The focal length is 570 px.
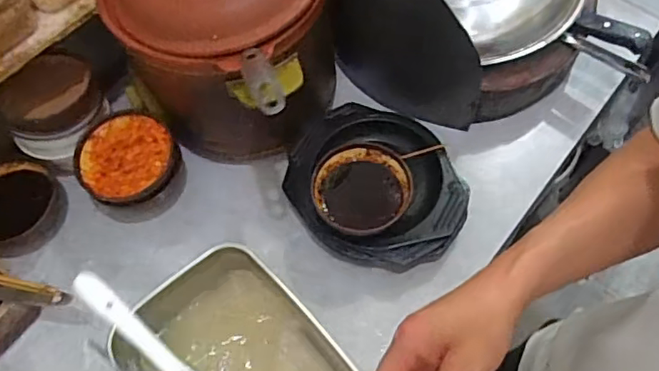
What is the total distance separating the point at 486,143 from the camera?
2.458 feet

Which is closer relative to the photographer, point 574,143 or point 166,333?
point 166,333

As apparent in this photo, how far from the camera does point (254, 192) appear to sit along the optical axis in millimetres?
742

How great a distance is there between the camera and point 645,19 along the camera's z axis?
0.839 metres

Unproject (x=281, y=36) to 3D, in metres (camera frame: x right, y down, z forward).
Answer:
(-0.045, -0.147, 0.561)

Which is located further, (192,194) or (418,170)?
(192,194)

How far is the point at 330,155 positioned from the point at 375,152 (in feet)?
0.181

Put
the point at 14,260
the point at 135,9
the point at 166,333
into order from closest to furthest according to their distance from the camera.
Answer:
the point at 135,9 < the point at 166,333 < the point at 14,260

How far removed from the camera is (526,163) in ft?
2.389

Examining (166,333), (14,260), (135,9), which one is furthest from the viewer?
(14,260)

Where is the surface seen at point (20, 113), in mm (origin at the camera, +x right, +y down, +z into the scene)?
(-353, -82, 684)

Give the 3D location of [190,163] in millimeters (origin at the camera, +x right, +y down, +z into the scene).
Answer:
(-185, -30, 781)

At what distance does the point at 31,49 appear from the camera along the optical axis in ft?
1.970

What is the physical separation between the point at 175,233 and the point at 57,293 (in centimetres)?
17.1

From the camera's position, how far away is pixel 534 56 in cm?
68.7

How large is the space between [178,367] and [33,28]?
375 millimetres

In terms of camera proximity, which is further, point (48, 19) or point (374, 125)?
point (374, 125)

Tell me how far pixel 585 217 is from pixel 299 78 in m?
0.311

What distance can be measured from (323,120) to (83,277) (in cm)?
32.4

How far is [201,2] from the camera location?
0.543 m

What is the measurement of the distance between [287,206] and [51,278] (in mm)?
290

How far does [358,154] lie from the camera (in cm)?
67.8

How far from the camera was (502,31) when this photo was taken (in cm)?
69.6
